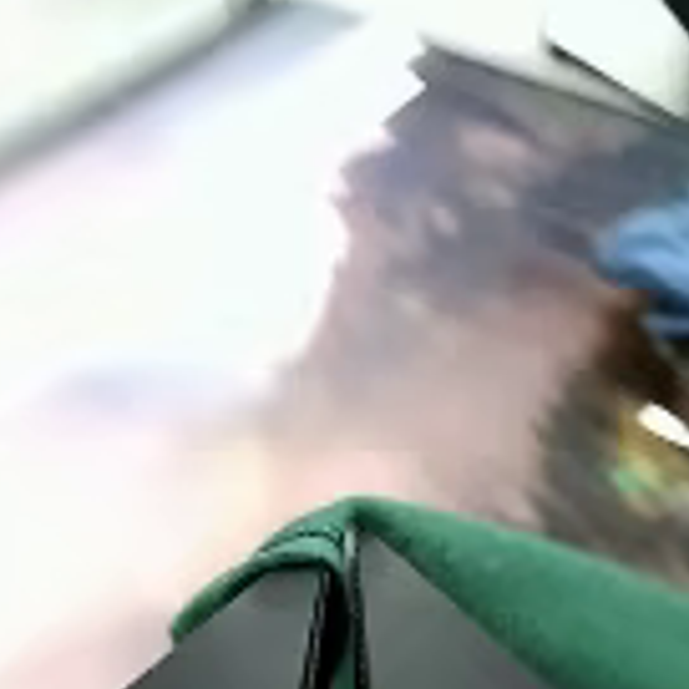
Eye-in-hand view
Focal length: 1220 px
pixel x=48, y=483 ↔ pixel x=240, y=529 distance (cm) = 15.3
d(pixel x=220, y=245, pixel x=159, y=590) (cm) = 37.7
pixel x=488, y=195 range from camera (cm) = 115.5
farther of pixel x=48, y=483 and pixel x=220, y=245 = pixel x=220, y=245
